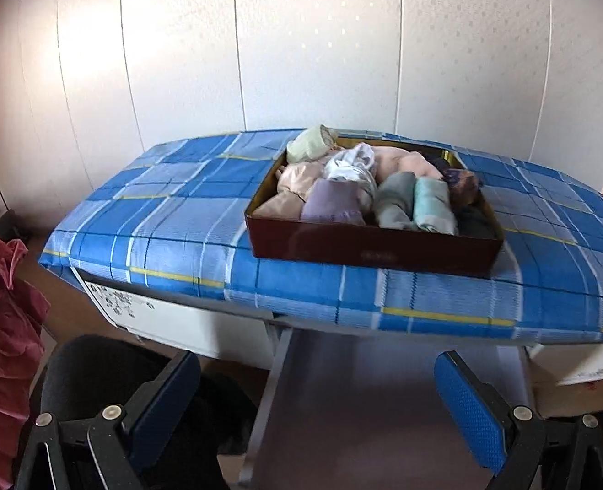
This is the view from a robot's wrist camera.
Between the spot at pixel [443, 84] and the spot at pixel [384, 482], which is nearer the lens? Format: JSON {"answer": "spot at pixel [384, 482]"}
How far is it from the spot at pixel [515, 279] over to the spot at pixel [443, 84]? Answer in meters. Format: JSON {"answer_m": 0.528}
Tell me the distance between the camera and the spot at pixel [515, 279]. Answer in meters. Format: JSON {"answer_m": 0.266}
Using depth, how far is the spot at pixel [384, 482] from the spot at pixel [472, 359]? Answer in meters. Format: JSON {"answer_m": 0.300}
